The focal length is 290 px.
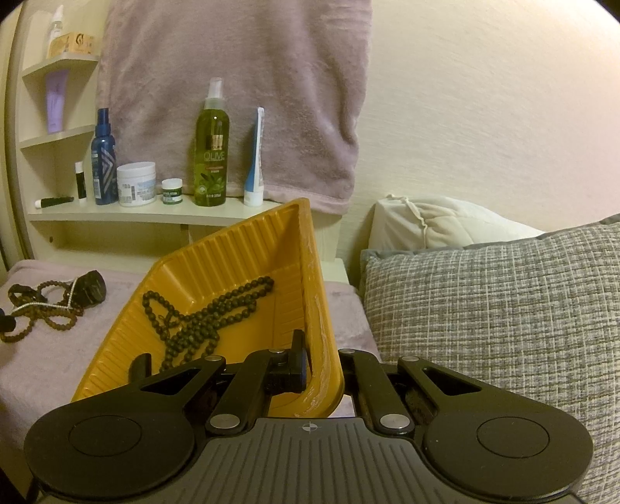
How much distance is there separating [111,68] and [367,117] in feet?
1.358

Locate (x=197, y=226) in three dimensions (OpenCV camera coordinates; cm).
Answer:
(-15.0, -5.7, 35.9)

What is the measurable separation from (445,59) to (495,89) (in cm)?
11.2

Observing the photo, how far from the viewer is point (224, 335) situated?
26.1cm

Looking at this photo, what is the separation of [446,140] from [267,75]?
30.4 cm

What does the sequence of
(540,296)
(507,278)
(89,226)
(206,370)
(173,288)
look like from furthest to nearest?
(89,226), (173,288), (507,278), (540,296), (206,370)

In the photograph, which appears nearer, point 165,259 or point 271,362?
point 271,362

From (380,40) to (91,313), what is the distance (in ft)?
1.815

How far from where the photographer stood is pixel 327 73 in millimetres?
327

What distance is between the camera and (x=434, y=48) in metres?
0.336

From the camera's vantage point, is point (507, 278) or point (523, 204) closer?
point (507, 278)

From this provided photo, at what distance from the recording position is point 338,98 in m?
0.346

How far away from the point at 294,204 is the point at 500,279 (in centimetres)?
22.8

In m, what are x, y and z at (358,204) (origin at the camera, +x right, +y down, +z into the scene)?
(0.077, -0.108, 0.472)

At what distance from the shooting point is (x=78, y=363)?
0.714ft

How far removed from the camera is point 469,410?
2.15 inches

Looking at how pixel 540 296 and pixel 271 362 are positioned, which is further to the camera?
pixel 540 296

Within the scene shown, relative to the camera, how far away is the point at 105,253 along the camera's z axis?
0.418m

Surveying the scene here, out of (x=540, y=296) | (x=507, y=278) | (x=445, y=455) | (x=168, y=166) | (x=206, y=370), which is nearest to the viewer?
(x=445, y=455)

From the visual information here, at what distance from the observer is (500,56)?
33.1 centimetres

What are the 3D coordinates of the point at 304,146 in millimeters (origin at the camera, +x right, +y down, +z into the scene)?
(-10, -171, 380)

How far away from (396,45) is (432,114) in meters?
0.128

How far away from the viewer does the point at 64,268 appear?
1.130 ft
